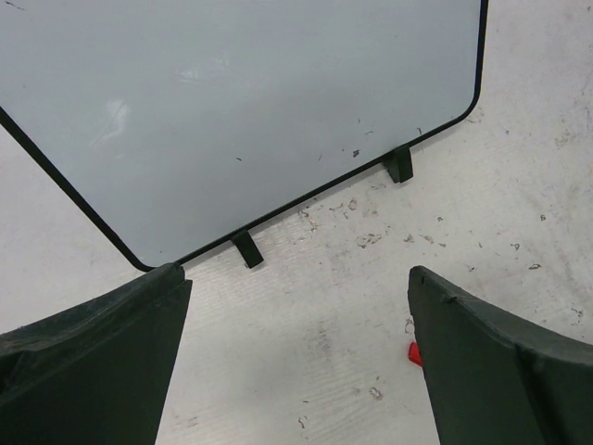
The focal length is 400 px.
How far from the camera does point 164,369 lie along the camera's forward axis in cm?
12.7

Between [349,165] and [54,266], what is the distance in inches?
9.68

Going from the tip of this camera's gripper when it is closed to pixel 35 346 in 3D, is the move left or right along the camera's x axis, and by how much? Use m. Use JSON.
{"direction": "left", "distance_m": 0.047}

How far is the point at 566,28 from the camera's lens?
378 millimetres

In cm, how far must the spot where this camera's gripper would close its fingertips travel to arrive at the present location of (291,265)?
18.0

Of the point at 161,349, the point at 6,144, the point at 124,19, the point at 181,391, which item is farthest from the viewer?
the point at 6,144

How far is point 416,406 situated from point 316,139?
222 millimetres

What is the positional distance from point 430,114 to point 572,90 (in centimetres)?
16.8

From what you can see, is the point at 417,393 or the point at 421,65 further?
the point at 417,393

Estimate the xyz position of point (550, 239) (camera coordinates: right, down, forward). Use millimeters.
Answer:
(223, 15, 341)

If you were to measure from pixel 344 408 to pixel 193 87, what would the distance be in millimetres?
255

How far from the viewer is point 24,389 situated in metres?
0.067

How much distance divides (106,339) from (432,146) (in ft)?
1.051

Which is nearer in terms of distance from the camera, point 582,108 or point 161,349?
point 161,349

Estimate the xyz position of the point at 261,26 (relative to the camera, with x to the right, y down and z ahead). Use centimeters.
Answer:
(-1.9, -10.8, 22.2)

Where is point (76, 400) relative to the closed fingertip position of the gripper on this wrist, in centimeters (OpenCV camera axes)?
(-4.4, 1.7, -6.8)

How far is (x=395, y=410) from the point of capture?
1.024 ft

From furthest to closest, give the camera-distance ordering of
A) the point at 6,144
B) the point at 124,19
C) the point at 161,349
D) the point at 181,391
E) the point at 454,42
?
the point at 6,144, the point at 181,391, the point at 454,42, the point at 124,19, the point at 161,349

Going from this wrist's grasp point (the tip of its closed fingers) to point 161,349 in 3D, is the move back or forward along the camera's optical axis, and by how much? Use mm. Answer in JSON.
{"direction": "back", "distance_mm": 25}

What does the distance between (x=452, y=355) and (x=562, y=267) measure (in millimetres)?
306

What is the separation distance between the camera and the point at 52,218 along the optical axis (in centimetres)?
32.6

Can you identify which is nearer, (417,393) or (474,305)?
(474,305)

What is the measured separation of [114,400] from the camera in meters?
0.096

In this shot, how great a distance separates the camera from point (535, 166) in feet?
1.155

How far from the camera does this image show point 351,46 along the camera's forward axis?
0.250 metres

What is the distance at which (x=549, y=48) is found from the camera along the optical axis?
1.225 feet

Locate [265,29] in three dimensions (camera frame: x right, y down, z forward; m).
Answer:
(-0.017, -0.107, 0.224)
